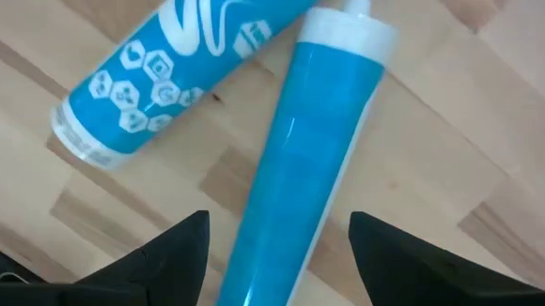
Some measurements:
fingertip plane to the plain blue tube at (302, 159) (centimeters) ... 5.3
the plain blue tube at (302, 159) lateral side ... right
